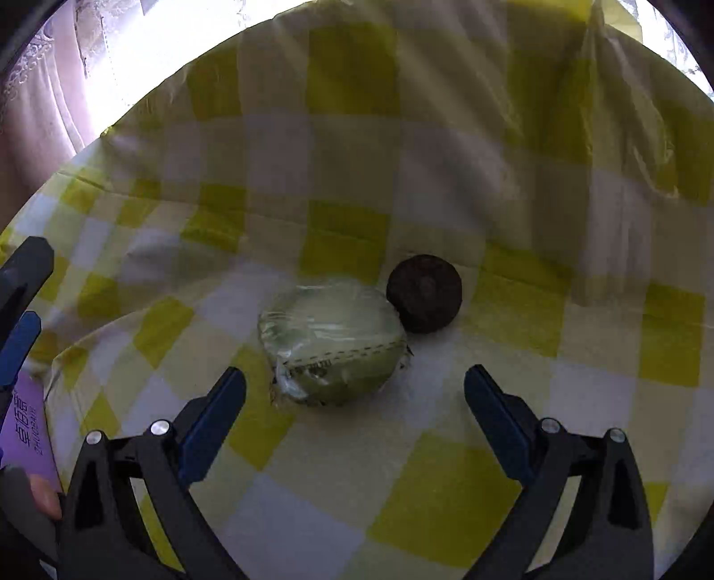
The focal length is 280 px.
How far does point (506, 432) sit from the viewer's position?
2.83 inches

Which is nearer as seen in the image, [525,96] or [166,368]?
[525,96]

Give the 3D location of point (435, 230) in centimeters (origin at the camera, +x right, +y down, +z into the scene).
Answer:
(4.4, -3.6, 14.7)

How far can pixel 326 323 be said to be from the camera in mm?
108

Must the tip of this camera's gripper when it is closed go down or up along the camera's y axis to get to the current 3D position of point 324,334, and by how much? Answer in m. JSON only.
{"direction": "up", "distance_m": 0.021}

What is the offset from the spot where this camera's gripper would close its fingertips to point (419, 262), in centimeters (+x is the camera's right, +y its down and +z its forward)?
(3.1, -5.2, 0.6)

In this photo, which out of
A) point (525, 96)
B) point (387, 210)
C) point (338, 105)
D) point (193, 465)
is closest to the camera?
point (193, 465)

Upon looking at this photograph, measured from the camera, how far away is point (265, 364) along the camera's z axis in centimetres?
14.5

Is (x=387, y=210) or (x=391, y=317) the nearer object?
(x=391, y=317)

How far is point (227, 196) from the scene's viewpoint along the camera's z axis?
193 mm

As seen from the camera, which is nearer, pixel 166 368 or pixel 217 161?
pixel 166 368

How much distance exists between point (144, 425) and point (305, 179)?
19.4 cm

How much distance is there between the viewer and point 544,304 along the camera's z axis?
12.7cm

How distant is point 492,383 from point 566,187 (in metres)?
0.101

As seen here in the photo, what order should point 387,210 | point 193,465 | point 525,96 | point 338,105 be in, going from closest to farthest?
point 193,465 → point 525,96 → point 338,105 → point 387,210

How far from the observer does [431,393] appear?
12.0 cm

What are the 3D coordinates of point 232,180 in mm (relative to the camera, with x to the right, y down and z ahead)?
(-95, -87, 184)

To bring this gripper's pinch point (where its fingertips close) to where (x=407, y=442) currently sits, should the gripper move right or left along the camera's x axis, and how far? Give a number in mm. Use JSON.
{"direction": "right", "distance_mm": 22}

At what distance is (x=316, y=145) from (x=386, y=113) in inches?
1.82

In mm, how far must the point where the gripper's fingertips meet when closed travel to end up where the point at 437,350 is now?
41

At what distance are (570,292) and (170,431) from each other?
0.191m

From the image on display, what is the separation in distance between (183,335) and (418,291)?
6.37 inches

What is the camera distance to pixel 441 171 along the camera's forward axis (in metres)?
0.128

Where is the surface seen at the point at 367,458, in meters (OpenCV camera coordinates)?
(0.005, 0.072, 0.106)

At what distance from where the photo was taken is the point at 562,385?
0.342 ft

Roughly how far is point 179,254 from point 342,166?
155 mm

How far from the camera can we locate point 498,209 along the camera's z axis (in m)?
0.126
